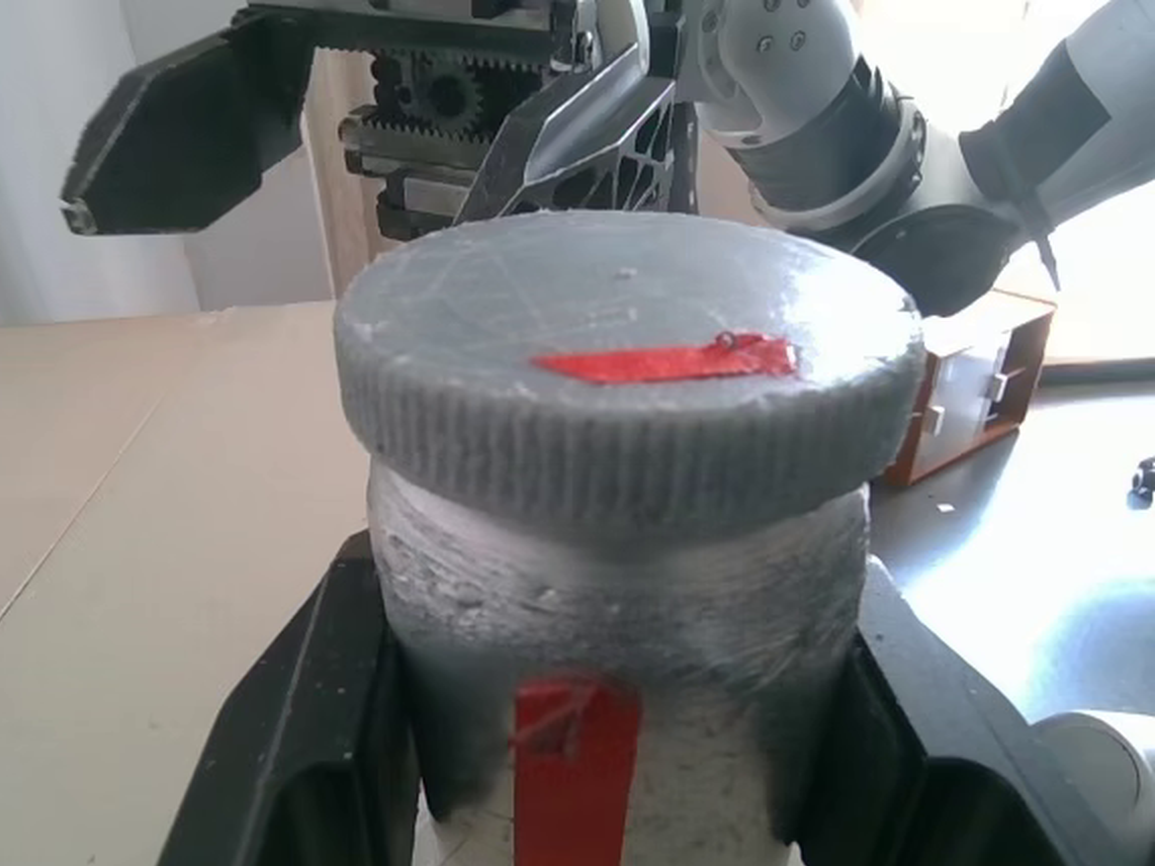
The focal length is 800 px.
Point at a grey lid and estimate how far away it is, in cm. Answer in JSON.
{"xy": [630, 383], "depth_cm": 5.5}
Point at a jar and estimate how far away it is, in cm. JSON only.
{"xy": [622, 668], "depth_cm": 6.0}
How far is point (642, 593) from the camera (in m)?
0.058
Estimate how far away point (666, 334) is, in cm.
6.1
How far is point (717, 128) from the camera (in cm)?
27.1
